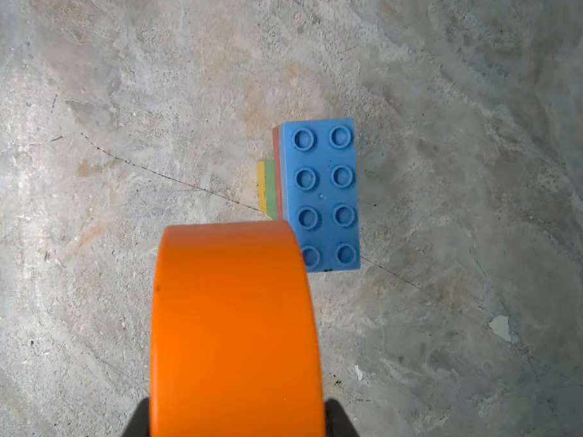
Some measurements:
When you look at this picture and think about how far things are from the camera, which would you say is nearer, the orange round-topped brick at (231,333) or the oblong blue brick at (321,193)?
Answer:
The orange round-topped brick is nearer the lens.
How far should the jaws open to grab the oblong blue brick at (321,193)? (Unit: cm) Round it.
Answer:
It measures about 3 cm.
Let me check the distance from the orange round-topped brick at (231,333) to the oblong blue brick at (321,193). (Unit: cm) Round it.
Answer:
The distance is about 12 cm.
